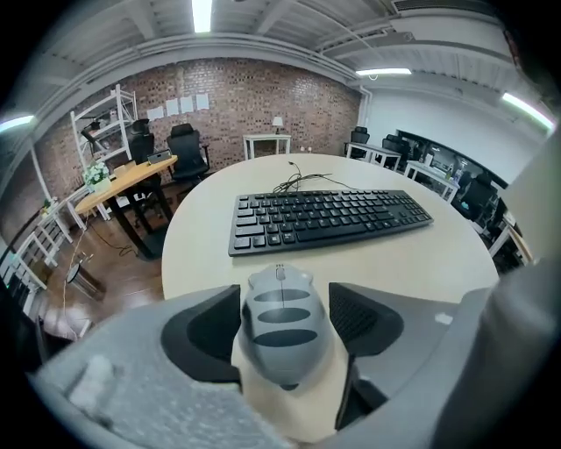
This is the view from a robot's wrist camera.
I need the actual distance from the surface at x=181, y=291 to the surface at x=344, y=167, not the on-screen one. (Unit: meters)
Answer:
0.645 m
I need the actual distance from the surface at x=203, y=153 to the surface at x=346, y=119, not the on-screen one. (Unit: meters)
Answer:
3.890 m
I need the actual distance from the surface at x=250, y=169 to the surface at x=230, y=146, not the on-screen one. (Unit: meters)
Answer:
2.488 m
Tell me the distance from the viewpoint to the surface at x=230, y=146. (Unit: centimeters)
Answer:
234.4 cm
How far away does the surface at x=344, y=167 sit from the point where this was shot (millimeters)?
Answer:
528 mm
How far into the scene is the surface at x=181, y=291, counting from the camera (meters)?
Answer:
0.113 m
